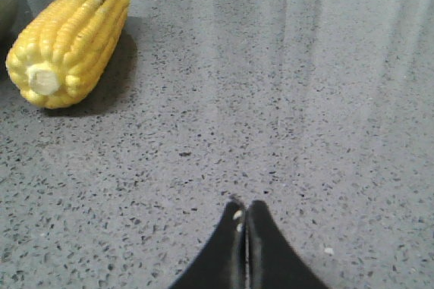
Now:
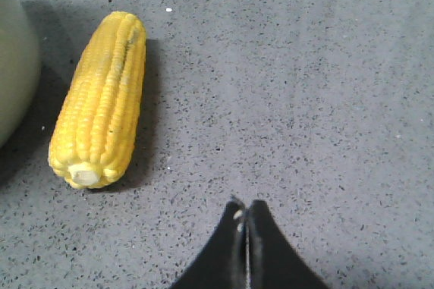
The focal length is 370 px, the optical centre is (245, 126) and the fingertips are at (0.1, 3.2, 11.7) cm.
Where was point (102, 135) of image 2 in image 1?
[69, 36]
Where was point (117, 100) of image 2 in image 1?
[91, 20]
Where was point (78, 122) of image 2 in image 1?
[45, 23]
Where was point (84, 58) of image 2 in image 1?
out of view
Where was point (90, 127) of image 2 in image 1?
[58, 28]
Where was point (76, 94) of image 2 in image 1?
[48, 10]
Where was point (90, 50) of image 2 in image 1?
out of view
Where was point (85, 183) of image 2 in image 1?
[43, 92]
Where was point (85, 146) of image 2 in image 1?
[48, 42]
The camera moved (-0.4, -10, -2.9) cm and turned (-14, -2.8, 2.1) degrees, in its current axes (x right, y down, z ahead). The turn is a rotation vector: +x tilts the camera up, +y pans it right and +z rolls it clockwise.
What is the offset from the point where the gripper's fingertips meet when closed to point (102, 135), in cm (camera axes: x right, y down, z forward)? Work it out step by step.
In image 1: (69, 36)
Lens distortion: small
Corrected for the turn = (69, 36) rotated by (14, 2.8, -2.1) degrees = (71, -58)
Disparity in y = -58 − 135 = -193 px
Pixels from centre = -58 − 126 = -184 px
Depth = (focal length × move down − pixels from centre × move ahead) ÷ disparity = (370 × (-10) − (-184) × (-2.9)) ÷ (-193) = (-3700 − 533.6) ÷ (-193) = -4233.6 ÷ (-193) = 21.9 cm
Right of the camera = (x − centre x) × depth ÷ focal length = (102 − 245) × 21.9 ÷ 370 = -8.5 cm
Down from the camera = (y − centre y) × depth ÷ focal length = (135 − 126) × 21.9 ÷ 370 = 0.5 cm
Offset = (right, down, depth) − fingertips = (-8.5, 0.5, 21.9) − (0.1, 3.2, 11.7) = (-8.6, -2.7, 10.2) cm
Between the fingers? no
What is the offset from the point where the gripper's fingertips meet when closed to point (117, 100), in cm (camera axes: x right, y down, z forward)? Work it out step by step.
In image 1: (91, 20)
Lens distortion: small
Corrected for the turn = (91, 20) rotated by (14, 2.8, -2.1) degrees = (91, -78)
Disparity in y = -78 − 100 = -178 px
Pixels from centre = -78 − 126 = -204 px
Depth = (focal length × move down − pixels from centre × move ahead) ÷ disparity = (370 × (-10) − (-204) × (-2.9)) ÷ (-178) = (-3700 − 591.6) ÷ (-178) = -4291.6 ÷ (-178) = 24.1 cm
Right of the camera = (x − centre x) × depth ÷ focal length = (117 − 245) × 24.1 ÷ 370 = -8.3 cm
Down from the camera = (y − centre y) × depth ÷ focal length = (100 − 126) × 24.1 ÷ 370 = -1.7 cm
Offset = (right, down, depth) − fingertips = (-8.3, -1.7, 24.1) − (0.1, 3.2, 11.7) = (-8.4, -4.9, 12.4) cm
Between the fingers? no
